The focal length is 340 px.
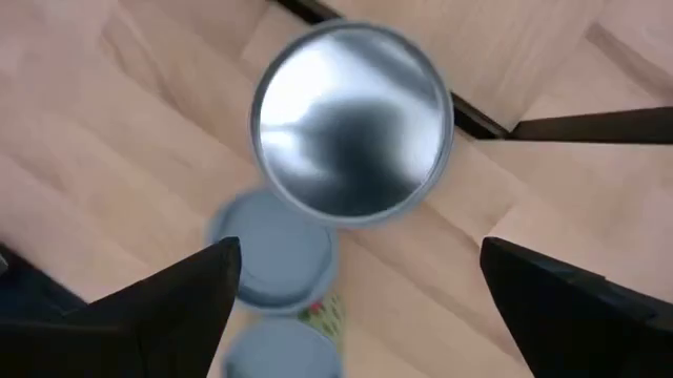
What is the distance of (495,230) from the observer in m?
0.21

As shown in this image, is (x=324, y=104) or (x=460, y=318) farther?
(x=460, y=318)

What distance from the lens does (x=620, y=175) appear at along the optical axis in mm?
202

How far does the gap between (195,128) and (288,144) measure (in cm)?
11.8

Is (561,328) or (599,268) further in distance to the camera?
(599,268)

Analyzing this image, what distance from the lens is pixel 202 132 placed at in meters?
0.21

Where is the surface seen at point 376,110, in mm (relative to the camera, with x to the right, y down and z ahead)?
(15, -28, 117)

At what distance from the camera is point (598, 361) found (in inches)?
2.61

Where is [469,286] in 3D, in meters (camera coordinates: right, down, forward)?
(0.087, 0.061, 0.218)

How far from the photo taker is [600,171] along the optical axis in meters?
0.20

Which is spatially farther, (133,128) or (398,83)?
(133,128)

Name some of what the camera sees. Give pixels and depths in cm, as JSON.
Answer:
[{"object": "upright can", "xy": [352, 124], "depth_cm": 11.8}]

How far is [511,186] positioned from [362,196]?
0.13m

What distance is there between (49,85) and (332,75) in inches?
8.16

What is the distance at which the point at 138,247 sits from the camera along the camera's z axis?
0.741ft

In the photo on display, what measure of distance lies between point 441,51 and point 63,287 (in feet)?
0.92

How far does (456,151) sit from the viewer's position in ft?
0.68

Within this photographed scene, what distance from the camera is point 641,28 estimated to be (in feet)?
0.62
